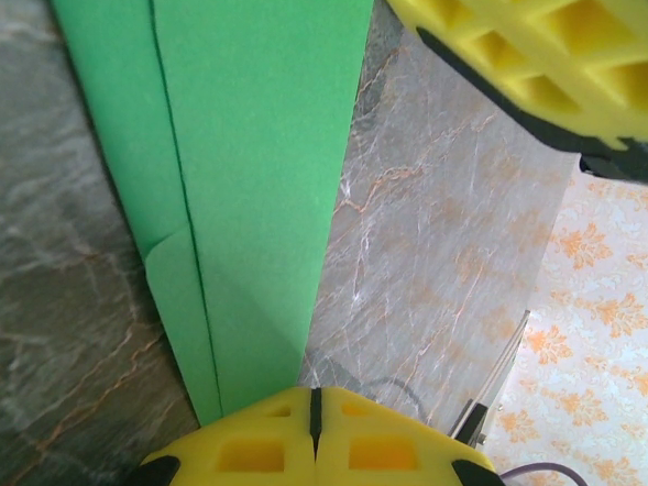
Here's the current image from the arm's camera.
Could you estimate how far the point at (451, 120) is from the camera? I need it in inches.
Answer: I'd say 4.9 in.
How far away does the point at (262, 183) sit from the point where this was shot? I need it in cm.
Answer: 6.4 cm, roughly.
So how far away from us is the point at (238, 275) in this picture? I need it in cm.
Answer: Its depth is about 6.5 cm.
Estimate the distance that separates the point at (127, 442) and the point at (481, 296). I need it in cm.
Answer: 22.3 cm or so.
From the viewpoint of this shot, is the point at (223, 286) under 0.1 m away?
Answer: Yes
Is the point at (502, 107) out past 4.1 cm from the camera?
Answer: Yes
